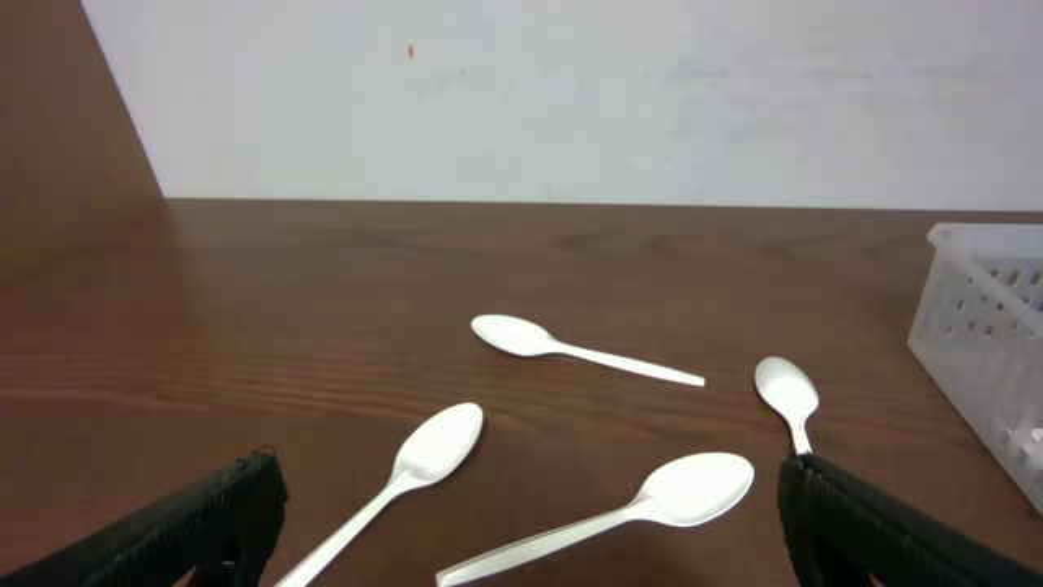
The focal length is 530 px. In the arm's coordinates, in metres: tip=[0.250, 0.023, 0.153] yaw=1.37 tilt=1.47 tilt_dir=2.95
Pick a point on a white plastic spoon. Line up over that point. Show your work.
White plastic spoon: pixel (440, 442)
Going straight down, the gripper lands: below the picture
Gap right in the picture ≈ -0.052 m
Gap up in the picture ≈ 0.151 m
Picture right, in the arm's axes = (cos(yaw), sin(yaw)) = (cos(1.37), sin(1.37)) = (0.199, 0.980)
Picture up, in the arm's axes = (-sin(yaw), cos(yaw)) = (-0.980, 0.199)
Move = gap right * picture right + gap up * picture up = -0.052 * (0.199, 0.980) + 0.151 * (-0.980, 0.199) = (-0.158, -0.021) m
New position = tip + move = (0.250, 0.023) + (-0.158, -0.021) = (0.092, 0.002) m
Distance to move = sqrt((-0.158)^2 + (-0.021)^2) = 0.159 m
Already lined up (within 0.02 m)? 0.159 >= 0.02, so no
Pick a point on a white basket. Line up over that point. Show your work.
White basket: pixel (975, 336)
Going straight down, the gripper lands: below the picture
Gap right in the picture ≈ 0.256 m
Gap up in the picture ≈ 0.182 m
Picture right, in the arm's axes = (cos(yaw), sin(yaw)) = (cos(1.37), sin(1.37)) = (0.199, 0.980)
Picture up, in the arm's axes = (-sin(yaw), cos(yaw)) = (-0.980, 0.199)
Move = gap right * picture right + gap up * picture up = 0.256 * (0.199, 0.980) + 0.182 * (-0.980, 0.199) = (-0.127, 0.287) m
New position = tip + move = (0.250, 0.023) + (-0.127, 0.287) = (0.123, 0.310) m
Distance to move = sqrt((-0.127)^2 + 0.287^2) = 0.314 m
Already lined up (within 0.02 m)? 0.314 >= 0.02, so no
